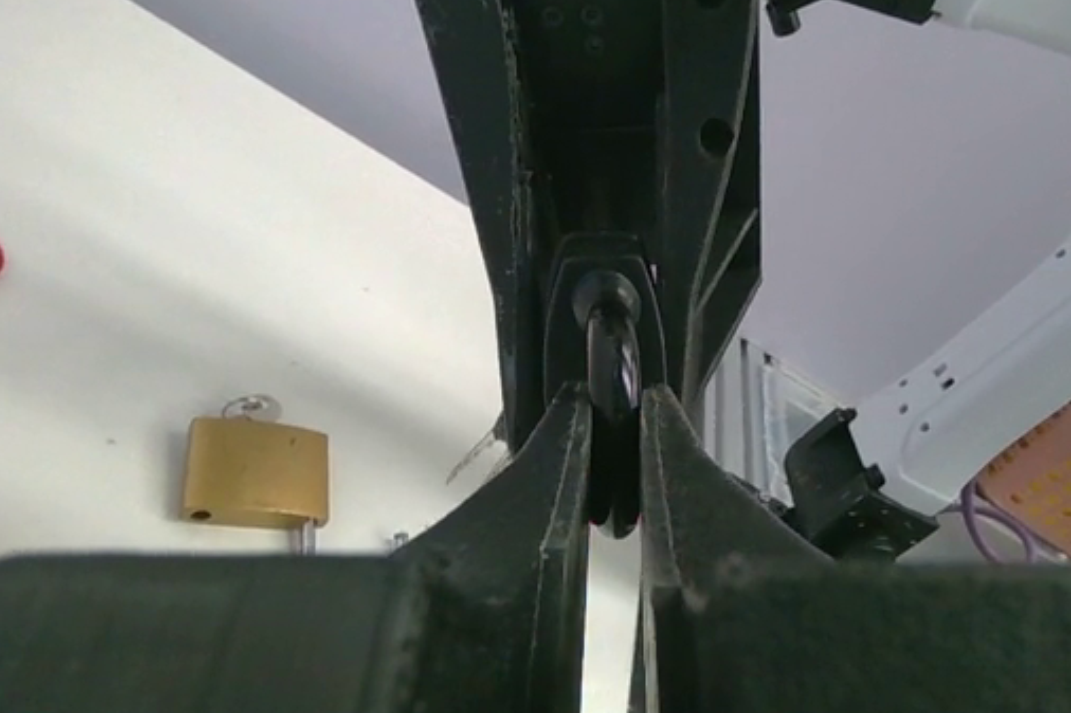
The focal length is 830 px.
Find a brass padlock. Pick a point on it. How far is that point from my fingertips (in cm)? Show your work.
Where the fingertips would meet: at (614, 401), depth ≈ 14.9 cm
Brass padlock: at (257, 472), depth ≈ 39.7 cm
Forward = object depth - fingertip depth = 39.7 - 14.9 = 24.8 cm
Right of the fingertips ≈ -17.9 cm
Down from the fingertips ≈ 6.6 cm
Straight-line distance = √(forward² + right² + down²) = √(24.8² + (-17.9)² + 6.6²) = 31.3 cm
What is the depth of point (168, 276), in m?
0.47
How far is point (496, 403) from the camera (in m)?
0.56
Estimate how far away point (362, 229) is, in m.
0.61
